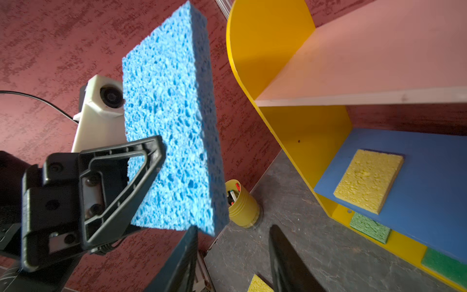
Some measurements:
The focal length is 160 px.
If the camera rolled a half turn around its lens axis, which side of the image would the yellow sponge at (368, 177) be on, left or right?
left
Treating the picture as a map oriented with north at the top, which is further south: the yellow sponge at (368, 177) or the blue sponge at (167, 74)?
the yellow sponge
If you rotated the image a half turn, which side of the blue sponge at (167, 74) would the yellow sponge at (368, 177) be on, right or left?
left
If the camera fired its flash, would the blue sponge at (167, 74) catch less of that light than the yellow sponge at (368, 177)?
no
